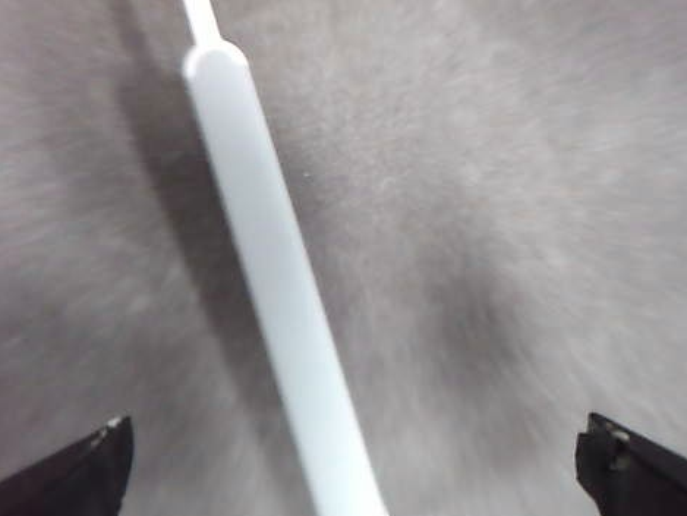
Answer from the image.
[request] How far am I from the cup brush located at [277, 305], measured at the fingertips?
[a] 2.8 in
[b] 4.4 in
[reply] a
